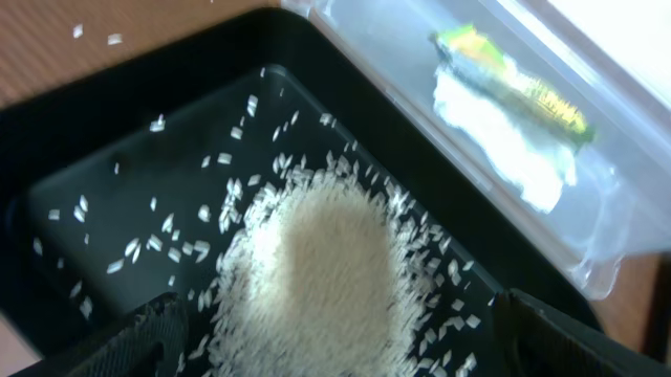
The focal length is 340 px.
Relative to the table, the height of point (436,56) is 3 cm.
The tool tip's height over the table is 8 cm.
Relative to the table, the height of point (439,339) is 0 cm.
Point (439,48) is 3 cm above the table.
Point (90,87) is 3 cm above the table.
